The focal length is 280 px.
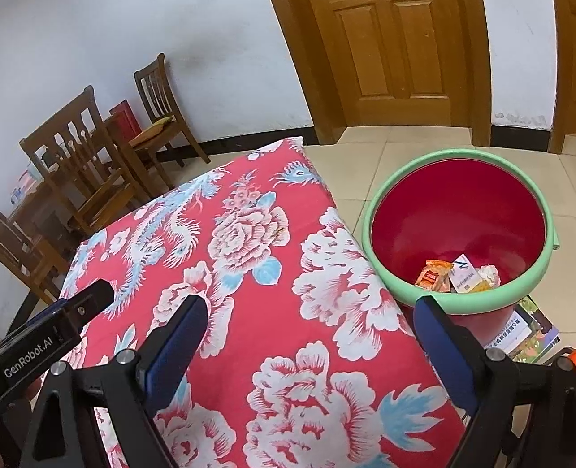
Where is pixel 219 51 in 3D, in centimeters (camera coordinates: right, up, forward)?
(-43.7, 108.4, 136.3)

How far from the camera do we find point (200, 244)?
0.37 m

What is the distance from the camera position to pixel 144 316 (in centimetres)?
30.5

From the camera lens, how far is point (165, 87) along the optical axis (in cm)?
157.6

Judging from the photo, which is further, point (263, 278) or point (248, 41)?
point (248, 41)

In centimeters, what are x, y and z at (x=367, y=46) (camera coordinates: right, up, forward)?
(40.9, 101.1, 118.9)

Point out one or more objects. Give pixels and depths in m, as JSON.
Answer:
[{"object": "tablecloth", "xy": [248, 283], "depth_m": 0.286}, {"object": "red bin", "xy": [458, 234], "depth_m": 0.417}, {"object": "basin", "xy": [449, 297], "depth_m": 0.210}]

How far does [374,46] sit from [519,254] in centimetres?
135.2

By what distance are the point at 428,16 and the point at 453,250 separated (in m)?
1.25

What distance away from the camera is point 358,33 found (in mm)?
1151

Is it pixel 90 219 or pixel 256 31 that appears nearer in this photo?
pixel 90 219

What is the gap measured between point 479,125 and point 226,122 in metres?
1.59

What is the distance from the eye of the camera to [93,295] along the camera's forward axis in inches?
5.73

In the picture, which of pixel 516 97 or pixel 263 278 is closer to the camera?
pixel 263 278

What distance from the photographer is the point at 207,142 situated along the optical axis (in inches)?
79.22

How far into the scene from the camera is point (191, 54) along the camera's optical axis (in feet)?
4.73

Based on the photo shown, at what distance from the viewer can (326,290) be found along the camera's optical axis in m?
0.25

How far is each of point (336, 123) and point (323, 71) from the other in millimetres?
332
